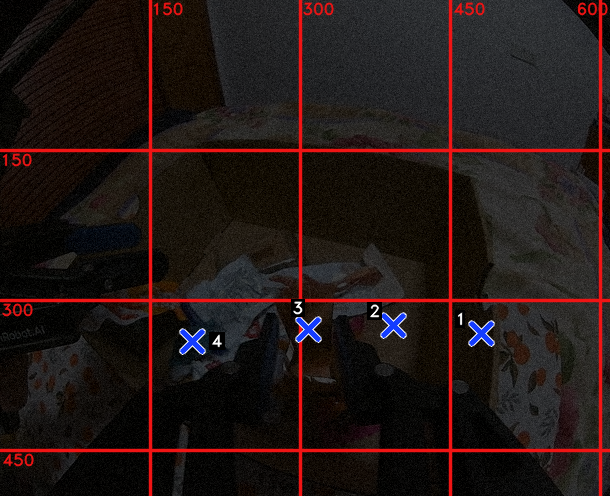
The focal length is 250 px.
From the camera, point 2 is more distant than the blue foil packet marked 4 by 3.1 centimeters.
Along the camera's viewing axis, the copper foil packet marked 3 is 11.6 centimeters out.
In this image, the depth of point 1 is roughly 10.6 centimeters.
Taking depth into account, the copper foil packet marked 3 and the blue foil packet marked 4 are 13.9 centimeters apart.
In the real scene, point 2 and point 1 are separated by 12.7 centimeters, point to point.
